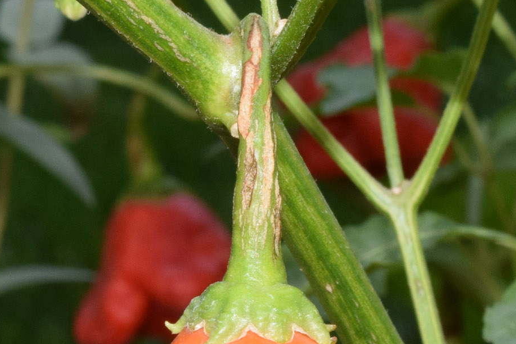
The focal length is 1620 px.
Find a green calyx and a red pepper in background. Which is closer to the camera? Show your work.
Green calyx: pixel (256, 227), depth ≈ 17.5 cm
Red pepper in background: pixel (150, 270), depth ≈ 35.6 cm
Comparison: 17.5 < 35.6
Closer: green calyx
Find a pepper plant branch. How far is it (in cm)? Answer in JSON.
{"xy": [72, 69], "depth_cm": 33.1}
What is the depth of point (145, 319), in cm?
35.9
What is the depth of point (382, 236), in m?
0.24
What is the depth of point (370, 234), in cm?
24.4
